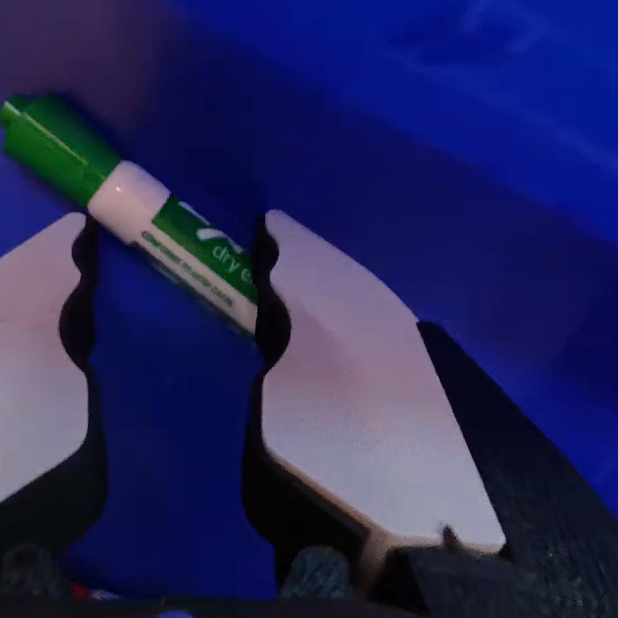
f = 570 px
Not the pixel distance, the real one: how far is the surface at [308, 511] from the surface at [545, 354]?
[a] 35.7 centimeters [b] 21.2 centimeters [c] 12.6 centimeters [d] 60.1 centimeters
c

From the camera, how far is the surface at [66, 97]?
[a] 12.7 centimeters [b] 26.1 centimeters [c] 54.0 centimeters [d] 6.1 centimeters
a

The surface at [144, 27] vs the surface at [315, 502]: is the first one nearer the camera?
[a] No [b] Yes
a

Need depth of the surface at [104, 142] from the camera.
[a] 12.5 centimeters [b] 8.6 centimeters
a

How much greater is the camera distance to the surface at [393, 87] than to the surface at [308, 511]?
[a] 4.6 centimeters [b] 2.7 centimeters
a

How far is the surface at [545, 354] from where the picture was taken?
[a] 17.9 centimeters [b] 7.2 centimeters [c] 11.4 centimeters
a

